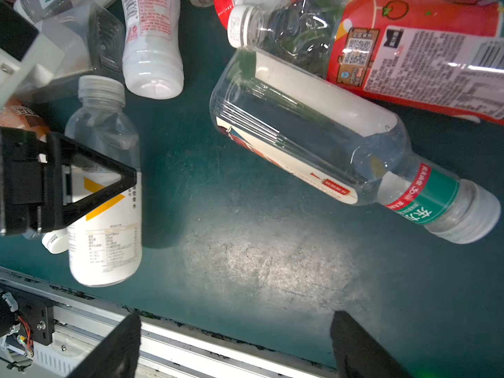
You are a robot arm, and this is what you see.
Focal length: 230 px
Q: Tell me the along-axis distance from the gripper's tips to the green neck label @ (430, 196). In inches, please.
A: 2.8 in.
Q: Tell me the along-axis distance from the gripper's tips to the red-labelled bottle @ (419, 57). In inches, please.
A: 3.7 in.
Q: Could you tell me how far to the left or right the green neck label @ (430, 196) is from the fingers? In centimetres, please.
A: Right 13.1 cm.
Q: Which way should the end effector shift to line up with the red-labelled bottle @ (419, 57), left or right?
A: Right.
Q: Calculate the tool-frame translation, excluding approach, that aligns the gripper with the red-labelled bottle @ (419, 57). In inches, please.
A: Right 4.4 in, up 3.6 in.
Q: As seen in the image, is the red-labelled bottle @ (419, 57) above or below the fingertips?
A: Above.
